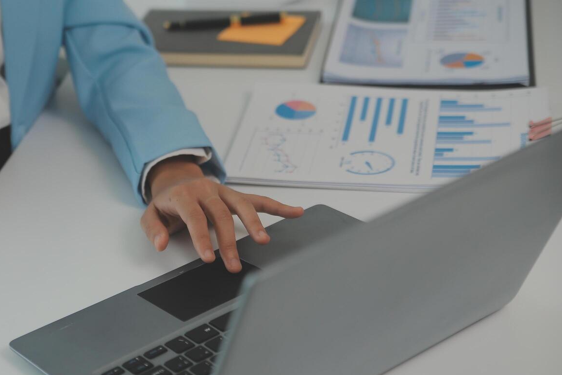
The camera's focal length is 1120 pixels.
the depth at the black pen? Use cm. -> 136
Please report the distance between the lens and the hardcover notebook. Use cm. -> 130
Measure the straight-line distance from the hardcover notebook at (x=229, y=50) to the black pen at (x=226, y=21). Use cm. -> 7
